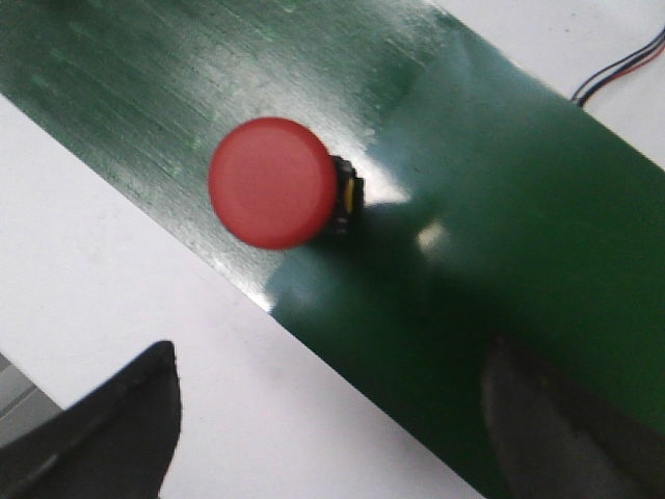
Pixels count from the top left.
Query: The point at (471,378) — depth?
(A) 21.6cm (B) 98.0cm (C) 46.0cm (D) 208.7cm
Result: A
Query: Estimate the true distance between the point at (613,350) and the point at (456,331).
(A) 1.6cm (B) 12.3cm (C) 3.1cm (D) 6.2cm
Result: D
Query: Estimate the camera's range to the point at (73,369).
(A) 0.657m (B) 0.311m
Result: B
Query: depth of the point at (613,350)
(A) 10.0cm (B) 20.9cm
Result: B
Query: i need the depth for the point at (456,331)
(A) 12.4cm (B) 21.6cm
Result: B
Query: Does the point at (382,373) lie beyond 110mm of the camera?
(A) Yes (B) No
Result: A
